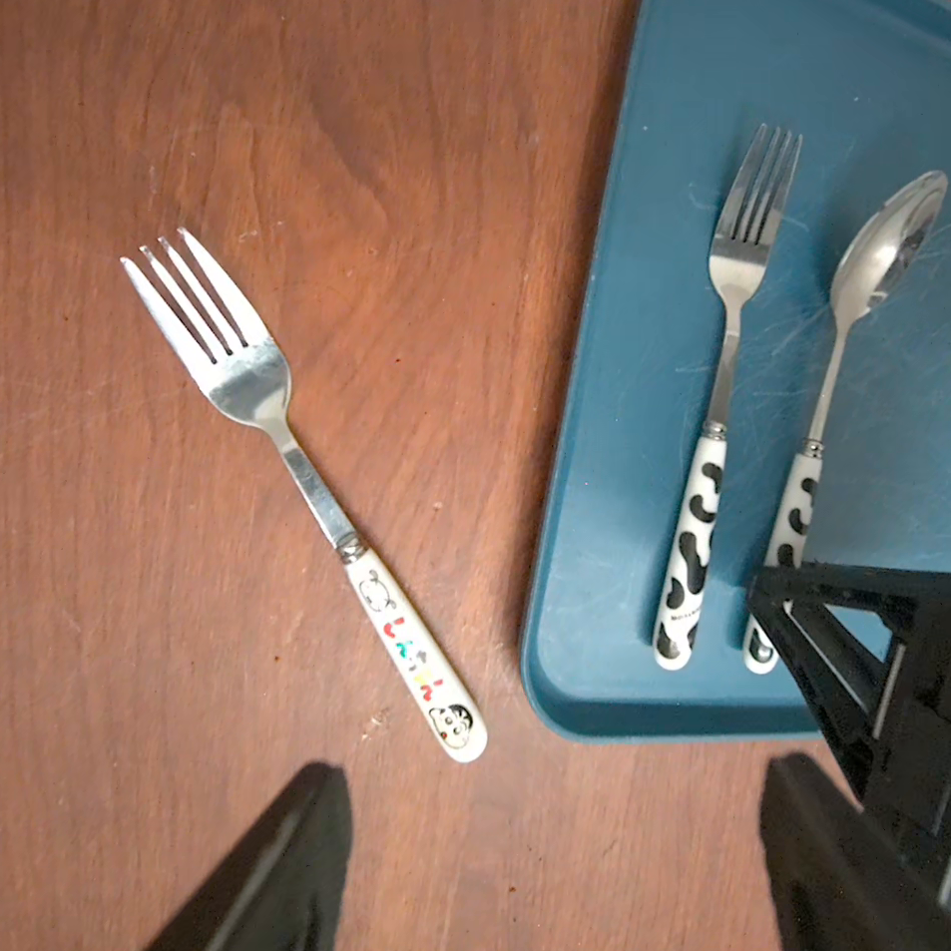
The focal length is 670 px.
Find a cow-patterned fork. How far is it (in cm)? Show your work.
Pixel: (759, 192)
Edges: (657, 660), (771, 128)
Size in the image = sqrt((771 - 657)^2 + (660 - 128)^2) = 544 px
Physical size ≈ 18.1 cm
Depth = focal length * physical size / size in the image = 670 * 18.1 / 544 = 22.3 cm
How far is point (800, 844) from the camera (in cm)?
8.2
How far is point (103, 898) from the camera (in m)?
0.203
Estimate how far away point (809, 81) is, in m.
0.237
